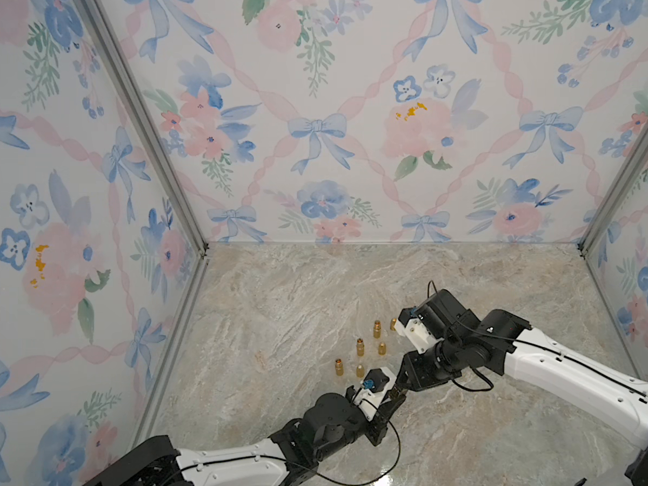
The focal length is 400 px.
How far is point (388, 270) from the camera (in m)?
1.18
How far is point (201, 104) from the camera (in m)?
0.93
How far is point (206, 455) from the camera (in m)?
0.51
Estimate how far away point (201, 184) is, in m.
1.10
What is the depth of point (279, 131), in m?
0.98
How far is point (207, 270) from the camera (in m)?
1.19
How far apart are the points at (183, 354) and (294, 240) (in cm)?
46.0
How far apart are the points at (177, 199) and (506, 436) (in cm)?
102.3
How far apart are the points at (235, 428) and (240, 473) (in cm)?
37.6
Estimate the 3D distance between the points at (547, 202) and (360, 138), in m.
0.57
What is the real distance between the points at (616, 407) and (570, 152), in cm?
77.9
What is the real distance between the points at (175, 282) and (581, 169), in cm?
115.2
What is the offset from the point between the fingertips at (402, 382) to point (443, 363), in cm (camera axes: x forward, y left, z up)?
-12.1, -5.7, 6.1
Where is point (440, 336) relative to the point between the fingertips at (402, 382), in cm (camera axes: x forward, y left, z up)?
-14.2, -4.8, 10.6
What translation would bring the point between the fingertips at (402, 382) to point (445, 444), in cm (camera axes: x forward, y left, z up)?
8.7, -10.0, -15.3
